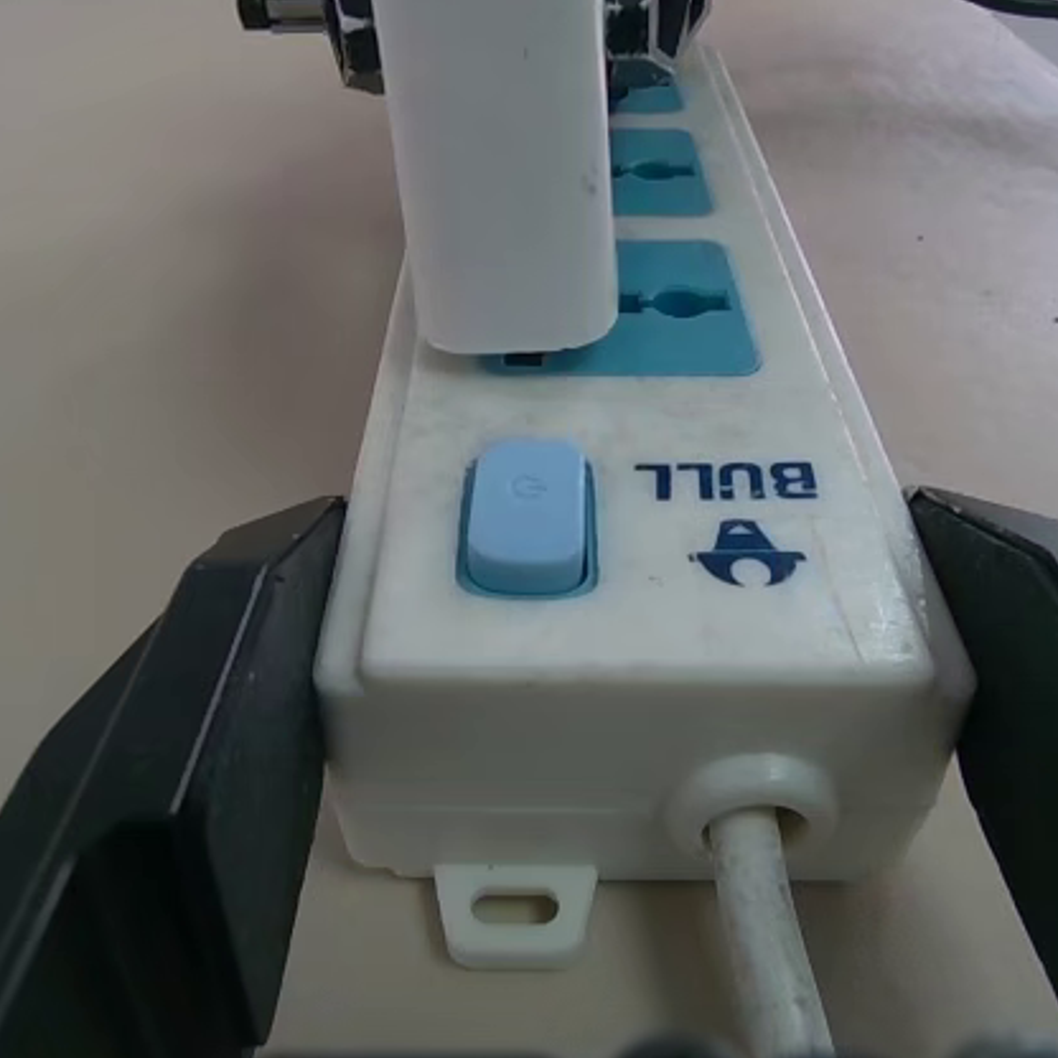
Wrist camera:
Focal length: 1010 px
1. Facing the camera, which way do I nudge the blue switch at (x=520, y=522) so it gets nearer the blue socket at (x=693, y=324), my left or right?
left
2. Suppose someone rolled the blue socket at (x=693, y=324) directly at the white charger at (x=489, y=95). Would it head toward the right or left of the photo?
left
